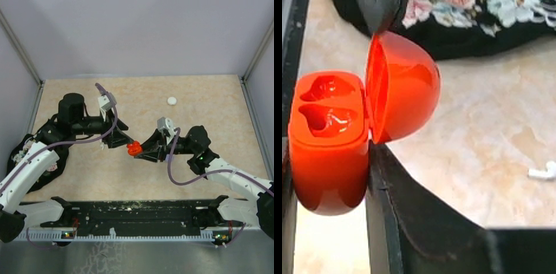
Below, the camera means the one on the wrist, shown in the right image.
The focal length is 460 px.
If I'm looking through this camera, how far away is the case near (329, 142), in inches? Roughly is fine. approx. 4 inches
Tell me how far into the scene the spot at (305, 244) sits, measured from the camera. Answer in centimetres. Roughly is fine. approx. 41 centimetres
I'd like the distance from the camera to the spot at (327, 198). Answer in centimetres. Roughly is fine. approx. 12 centimetres
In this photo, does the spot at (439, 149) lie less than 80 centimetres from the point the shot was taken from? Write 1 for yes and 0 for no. 1
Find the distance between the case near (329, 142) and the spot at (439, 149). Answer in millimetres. approx. 365 millimetres
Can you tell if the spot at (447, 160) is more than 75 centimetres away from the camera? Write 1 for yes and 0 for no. 0
